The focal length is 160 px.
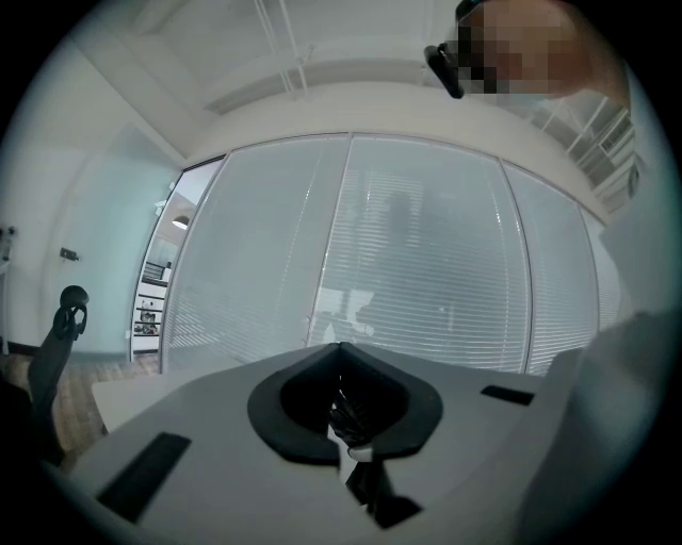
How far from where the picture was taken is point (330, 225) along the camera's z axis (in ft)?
2.606

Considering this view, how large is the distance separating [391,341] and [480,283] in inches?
19.95

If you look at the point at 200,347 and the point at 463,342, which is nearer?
the point at 463,342

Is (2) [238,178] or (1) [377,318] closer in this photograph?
(1) [377,318]

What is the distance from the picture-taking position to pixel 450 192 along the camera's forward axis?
0.756 metres

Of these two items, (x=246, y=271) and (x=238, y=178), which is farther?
(x=238, y=178)

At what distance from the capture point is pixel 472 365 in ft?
1.752

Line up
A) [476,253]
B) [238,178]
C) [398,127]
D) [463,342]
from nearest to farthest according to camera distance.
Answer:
[463,342]
[476,253]
[398,127]
[238,178]

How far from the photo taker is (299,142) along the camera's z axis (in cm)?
103.2

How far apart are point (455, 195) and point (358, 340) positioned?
92.8 cm

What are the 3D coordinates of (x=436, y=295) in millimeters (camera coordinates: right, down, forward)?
(419, 106, 642)

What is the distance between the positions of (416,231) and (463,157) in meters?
0.772

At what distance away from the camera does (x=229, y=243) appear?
0.873 m

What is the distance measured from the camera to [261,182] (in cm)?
96.6

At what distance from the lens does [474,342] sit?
56.4 centimetres

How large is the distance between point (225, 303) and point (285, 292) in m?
0.387

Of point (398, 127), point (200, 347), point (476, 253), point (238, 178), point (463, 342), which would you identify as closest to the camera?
point (463, 342)

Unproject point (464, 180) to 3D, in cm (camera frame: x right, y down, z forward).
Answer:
(75.4, -56.0, 76.4)

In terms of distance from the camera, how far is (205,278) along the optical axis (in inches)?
33.07

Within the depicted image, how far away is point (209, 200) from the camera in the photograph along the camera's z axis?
1032 millimetres

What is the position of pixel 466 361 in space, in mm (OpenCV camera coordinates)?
(552, 399, 548)

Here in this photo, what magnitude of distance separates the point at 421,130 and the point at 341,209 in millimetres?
910

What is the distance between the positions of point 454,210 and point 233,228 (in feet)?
4.280
